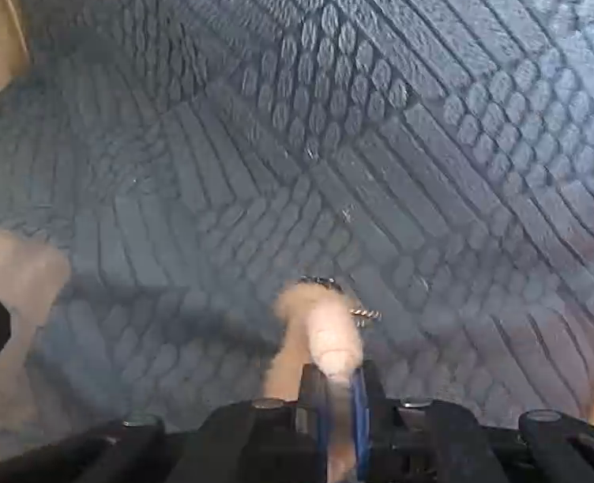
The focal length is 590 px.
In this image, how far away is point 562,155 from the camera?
228mm

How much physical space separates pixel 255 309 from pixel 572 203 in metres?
0.145

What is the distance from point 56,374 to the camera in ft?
0.727

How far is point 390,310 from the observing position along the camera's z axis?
0.787 feet

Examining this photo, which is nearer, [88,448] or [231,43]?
[88,448]

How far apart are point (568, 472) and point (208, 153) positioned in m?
0.255

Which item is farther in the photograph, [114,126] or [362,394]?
[114,126]

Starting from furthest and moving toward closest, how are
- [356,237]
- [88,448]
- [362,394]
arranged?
1. [356,237]
2. [362,394]
3. [88,448]

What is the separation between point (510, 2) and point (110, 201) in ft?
0.670

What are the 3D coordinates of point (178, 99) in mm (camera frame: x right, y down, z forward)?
(-65, -77, 307)

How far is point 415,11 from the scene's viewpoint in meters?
0.225

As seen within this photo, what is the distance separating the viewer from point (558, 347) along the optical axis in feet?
0.734

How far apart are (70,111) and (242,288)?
0.164m

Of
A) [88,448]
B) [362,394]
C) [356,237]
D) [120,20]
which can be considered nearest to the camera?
[88,448]

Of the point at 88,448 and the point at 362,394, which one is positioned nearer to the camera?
the point at 88,448

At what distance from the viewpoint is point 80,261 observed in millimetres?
258

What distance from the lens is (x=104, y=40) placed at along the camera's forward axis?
30.1 centimetres

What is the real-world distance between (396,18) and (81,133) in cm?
18.4

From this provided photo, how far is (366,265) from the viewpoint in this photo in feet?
0.838

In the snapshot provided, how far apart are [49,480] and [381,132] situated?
0.759 ft

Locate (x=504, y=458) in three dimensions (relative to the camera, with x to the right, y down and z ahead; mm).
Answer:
(31, 33, 80)

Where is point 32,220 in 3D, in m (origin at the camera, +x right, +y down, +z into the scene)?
(-0.133, -0.011, 0.273)

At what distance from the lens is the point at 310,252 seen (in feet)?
0.853
